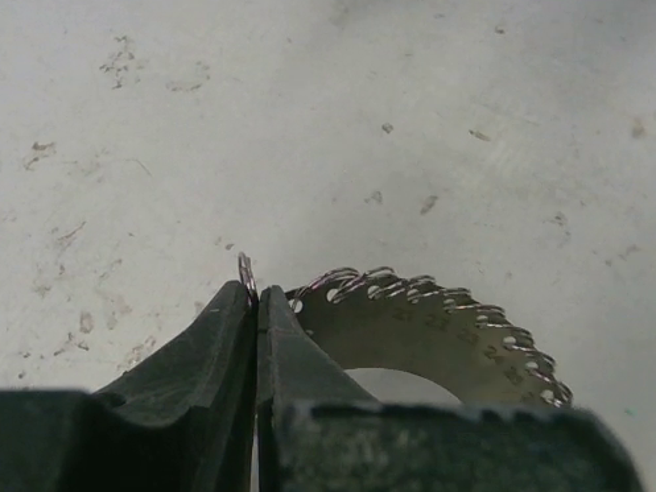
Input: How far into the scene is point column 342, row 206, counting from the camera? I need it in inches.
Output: ~10.5 inches
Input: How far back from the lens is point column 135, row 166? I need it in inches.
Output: ~11.3 inches
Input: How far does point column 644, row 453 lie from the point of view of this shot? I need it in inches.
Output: ~8.5 inches
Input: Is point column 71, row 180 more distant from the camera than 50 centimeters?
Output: no
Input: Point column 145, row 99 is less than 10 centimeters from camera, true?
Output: no
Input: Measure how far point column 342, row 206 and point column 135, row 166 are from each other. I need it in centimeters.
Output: ~11.1 centimeters
